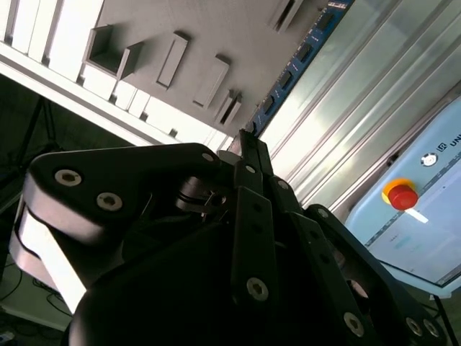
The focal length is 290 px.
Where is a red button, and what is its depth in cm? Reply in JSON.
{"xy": [402, 196], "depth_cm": 32.0}
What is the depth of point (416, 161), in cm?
31.8
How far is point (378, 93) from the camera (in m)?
0.315
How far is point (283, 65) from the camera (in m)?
0.299
